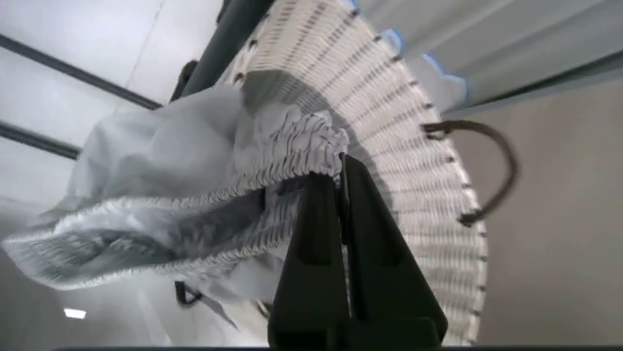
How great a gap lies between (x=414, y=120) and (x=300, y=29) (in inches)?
7.32

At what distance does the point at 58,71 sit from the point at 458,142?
41.91 inches

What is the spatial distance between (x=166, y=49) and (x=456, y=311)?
704mm

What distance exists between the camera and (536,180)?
82.8 centimetres

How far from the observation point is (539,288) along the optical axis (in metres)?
0.755

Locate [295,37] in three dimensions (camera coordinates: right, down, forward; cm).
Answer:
(-1.8, -17.6, 40.6)

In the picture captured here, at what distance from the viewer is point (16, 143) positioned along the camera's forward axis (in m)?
0.518

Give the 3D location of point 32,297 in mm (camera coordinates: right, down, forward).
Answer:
(-446, 198, 505)

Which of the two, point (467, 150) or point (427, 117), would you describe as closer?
point (427, 117)

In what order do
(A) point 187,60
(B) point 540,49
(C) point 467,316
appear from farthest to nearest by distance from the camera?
(B) point 540,49 > (A) point 187,60 > (C) point 467,316

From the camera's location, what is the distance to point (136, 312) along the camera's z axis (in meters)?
0.577

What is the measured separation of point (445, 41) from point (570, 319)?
82.7cm

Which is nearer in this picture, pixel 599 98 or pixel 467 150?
pixel 599 98

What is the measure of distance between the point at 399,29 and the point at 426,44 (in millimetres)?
103

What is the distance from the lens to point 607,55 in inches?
35.07

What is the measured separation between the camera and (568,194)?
763 millimetres

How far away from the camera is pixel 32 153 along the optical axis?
52.8 centimetres

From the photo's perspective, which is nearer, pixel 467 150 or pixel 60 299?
pixel 60 299

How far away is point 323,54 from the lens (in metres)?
0.423

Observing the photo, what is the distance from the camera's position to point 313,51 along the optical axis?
42.3 centimetres

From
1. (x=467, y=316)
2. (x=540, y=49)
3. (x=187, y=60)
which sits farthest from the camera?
(x=540, y=49)

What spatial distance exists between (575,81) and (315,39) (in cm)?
81.7

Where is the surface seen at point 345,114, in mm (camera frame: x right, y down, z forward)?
(55, -93, 488)
